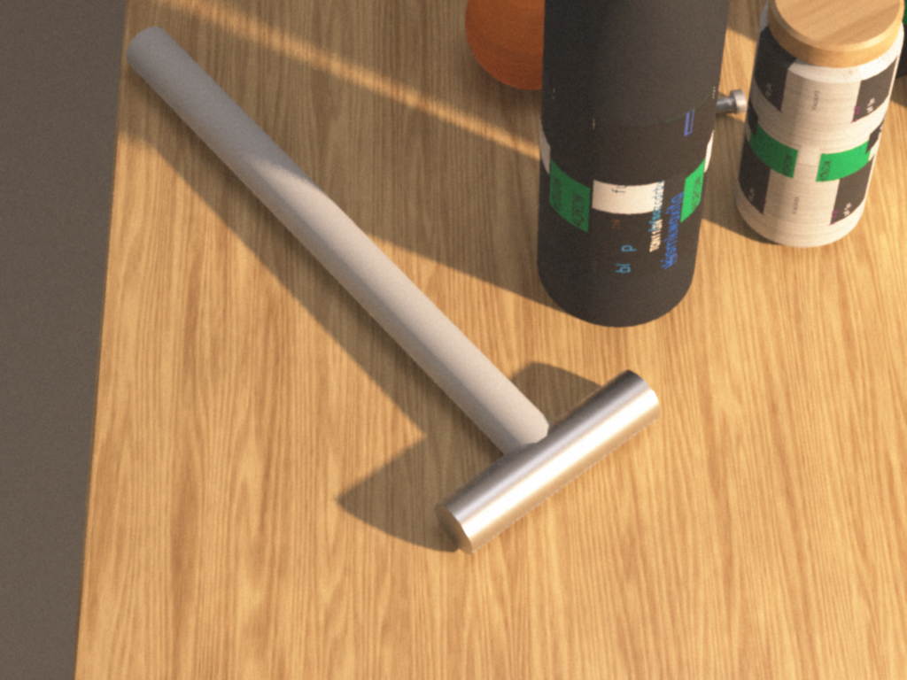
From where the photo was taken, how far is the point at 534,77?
1.082m

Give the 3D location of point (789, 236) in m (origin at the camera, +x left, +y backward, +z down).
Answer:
(-0.161, -1.045, -0.049)

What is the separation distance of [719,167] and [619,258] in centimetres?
12.4

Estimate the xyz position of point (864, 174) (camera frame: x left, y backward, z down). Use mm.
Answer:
(-191, -1020, -77)

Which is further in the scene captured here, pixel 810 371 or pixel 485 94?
pixel 485 94

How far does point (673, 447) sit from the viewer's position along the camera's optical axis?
3.269 feet

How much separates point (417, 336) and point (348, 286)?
4.8 centimetres

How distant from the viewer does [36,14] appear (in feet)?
7.458

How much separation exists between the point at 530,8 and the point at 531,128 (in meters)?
0.066

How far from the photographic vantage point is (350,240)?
1.032 m

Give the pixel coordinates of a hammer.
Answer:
[408, 316]

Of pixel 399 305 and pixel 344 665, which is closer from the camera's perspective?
pixel 344 665

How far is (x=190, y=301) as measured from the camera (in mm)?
1045

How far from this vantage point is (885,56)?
37.54 inches

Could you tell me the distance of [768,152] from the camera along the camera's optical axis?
100.6 centimetres

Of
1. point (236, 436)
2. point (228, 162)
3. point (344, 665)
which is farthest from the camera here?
point (228, 162)

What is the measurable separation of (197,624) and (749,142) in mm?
336

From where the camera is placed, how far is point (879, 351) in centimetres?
102.4
